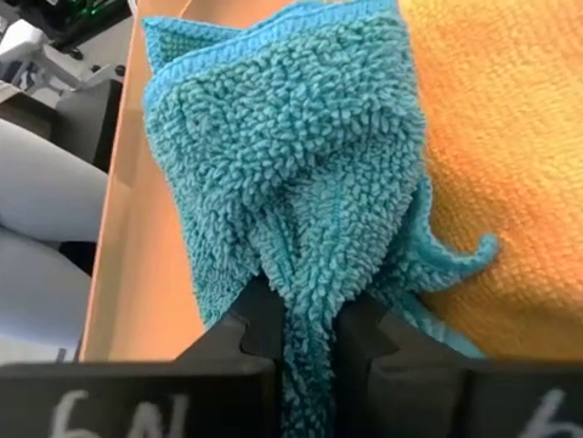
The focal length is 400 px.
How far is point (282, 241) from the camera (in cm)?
8.5
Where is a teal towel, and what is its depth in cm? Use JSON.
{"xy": [283, 158], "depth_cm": 8.1}
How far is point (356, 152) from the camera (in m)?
0.08
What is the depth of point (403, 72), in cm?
8.0
